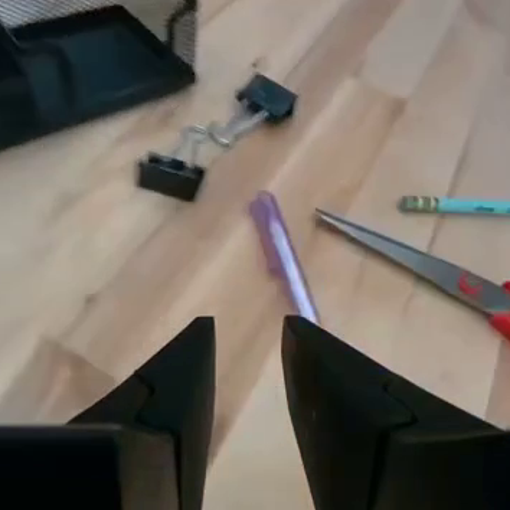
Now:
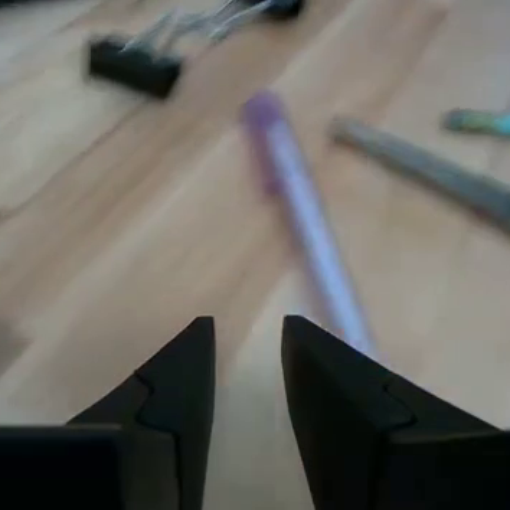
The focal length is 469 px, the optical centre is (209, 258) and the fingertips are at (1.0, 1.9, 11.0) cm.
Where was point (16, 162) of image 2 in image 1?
[96, 256]
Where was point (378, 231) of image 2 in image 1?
[349, 299]
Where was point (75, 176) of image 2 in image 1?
[138, 264]
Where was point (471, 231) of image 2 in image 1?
[415, 294]
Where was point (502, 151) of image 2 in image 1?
[441, 227]
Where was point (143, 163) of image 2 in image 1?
[182, 254]
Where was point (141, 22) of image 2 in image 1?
[170, 135]
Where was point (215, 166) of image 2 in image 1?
[233, 251]
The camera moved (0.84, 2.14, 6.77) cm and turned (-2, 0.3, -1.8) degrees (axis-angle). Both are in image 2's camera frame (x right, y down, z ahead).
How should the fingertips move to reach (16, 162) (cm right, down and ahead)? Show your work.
Same point in image 1: (96, 256)
Lens distortion: small
Corrected for the turn = (96, 256) rotated by (2, -0.3, 1.8) degrees = (94, 236)
Shift in x = 94 - 16 = 78 px
Pixels from centre = 94 - 209 = -115 px
Depth = (focal length · move right - pixels from centre · move ahead) / shift = (469 · 0.84 - (-115) · 6.77) / 78 = (393.96 - (-778.55)) / 78 = 1172.51 / 78 = 15.0 cm
Right of the camera = (x - centre x) · depth / focal length = (16 - 209) · 15.0 / 469 = -6.2 cm
Down from the camera = (y - centre y) · depth / focal length = (162 - 258) · 15.0 / 469 = -3.1 cm
Offset = (right, down, depth) - fingertips = (-6.2, -3.1, 15.0) - (1.0, 1.9, 11.0) = (-7.2, -5.0, 4.0) cm
If I closed now, would that point be between the fingertips? no
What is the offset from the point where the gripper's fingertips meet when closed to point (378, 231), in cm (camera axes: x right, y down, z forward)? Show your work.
Same point in image 1: (349, 299)
Lens distortion: small
Corrected for the turn = (349, 299) rotated by (2, -0.3, 1.8) degrees = (345, 287)
Shift in y = 287 - 231 = 56 px
Pixels from centre = 287 - 258 = 29 px
Depth = (focal length · move down - pixels from centre · move ahead) / shift = (469 · 2.14 - 29 · 6.77) / 56 = (1003.66 - 196.33) / 56 = 807.33 / 56 = 14.4 cm
Right of the camera = (x - centre x) · depth / focal length = (378 - 209) · 14.4 / 469 = 5.2 cm
Down from the camera = (y - centre y) · depth / focal length = (231 - 258) · 14.4 / 469 = -0.8 cm
Offset = (right, down, depth) - fingertips = (5.2, -0.8, 14.4) - (1.0, 1.9, 11.0) = (4.2, -2.7, 3.4) cm
If I closed now, would that point be between the fingertips? no
